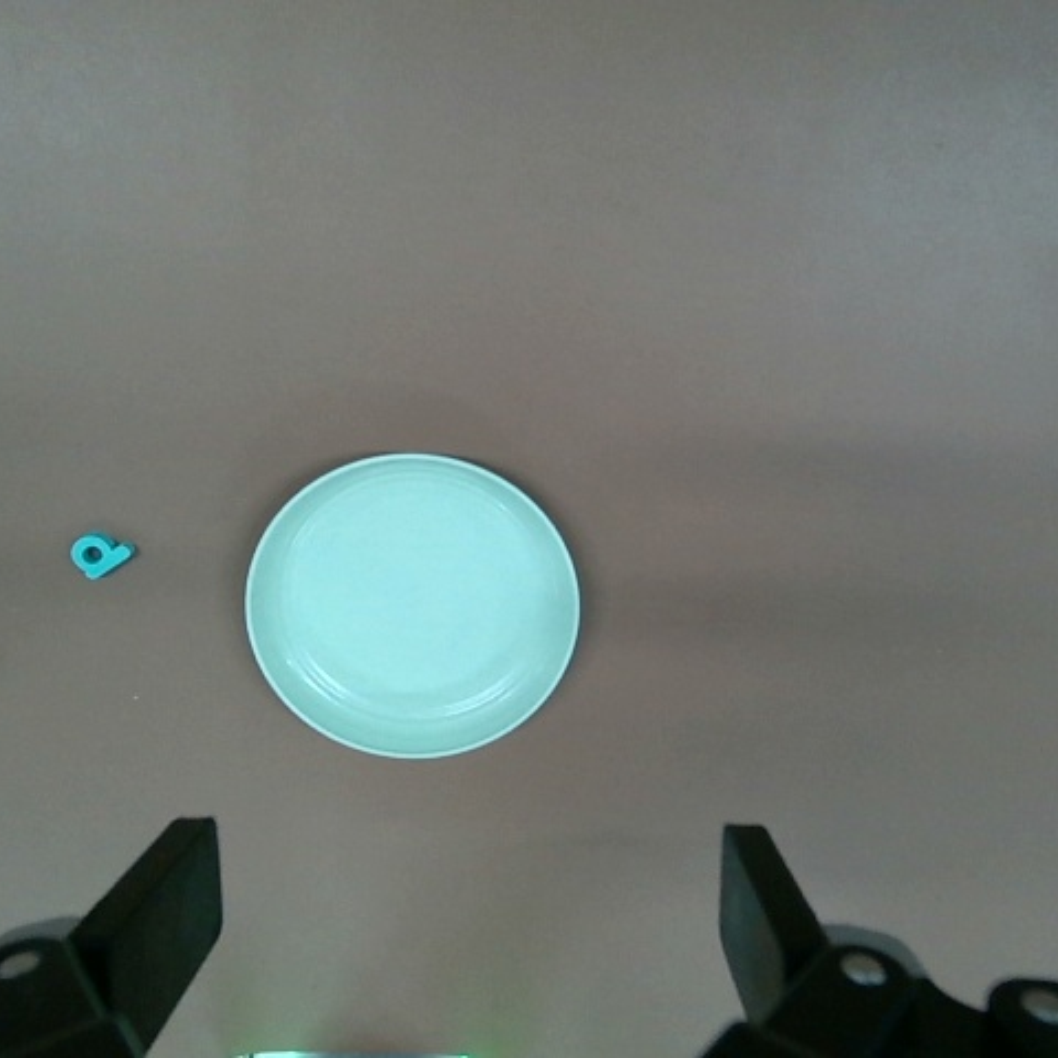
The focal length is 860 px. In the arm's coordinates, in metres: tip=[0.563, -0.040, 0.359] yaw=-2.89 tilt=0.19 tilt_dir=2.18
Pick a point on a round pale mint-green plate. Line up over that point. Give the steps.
Round pale mint-green plate: at (413, 585)
Where the gripper would land: (469, 465)
Error right in the picture ≈ -0.037 m
Error up in the picture ≈ -0.078 m
Picture right, in the arm's axes = (cos(yaw), sin(yaw)) = (cos(-2.89), sin(-2.89)) = (-0.969, -0.249)
Picture up, in the arm's axes = (-sin(yaw), cos(yaw)) = (0.249, -0.969)
Move = error right * picture right + error up * picture up = -0.037 * (-0.969, -0.249) + (-0.078) * (0.249, -0.969) = (0.016, 0.085) m
Target = tip + move = (0.563, -0.040) + (0.016, 0.085) = (0.579, 0.045) m
Distance to move = sqrt(0.016^2 + 0.085^2) = 0.086 m
Lined up before moving (within 0.02 m)? 0.086 >= 0.02, so no
